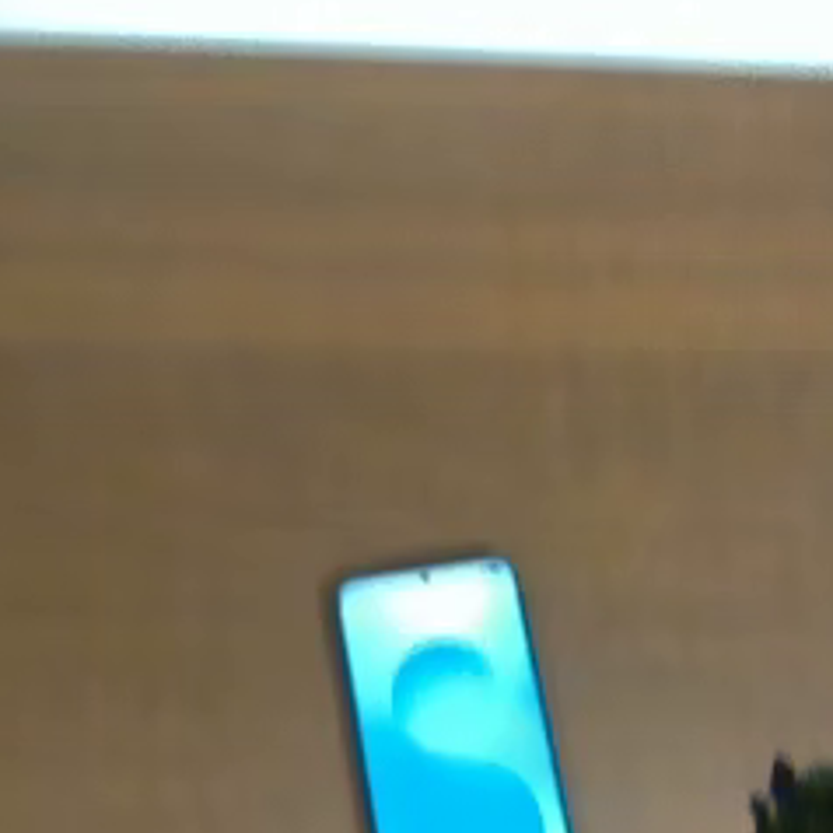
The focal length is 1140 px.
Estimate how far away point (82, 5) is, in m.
0.508
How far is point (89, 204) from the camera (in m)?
0.505
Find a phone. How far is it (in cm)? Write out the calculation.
Position in the image: (442, 670)
Endpoints: (368, 799), (555, 766)
Apparent span = √((555 − 368)² + (799 − 766)²) = 190 px
Actual span ≈ 7.4 cm
Depth = focal length × actual span / apparent span = 1140 × 7.4 / 190 = 44.4 cm
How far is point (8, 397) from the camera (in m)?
0.478
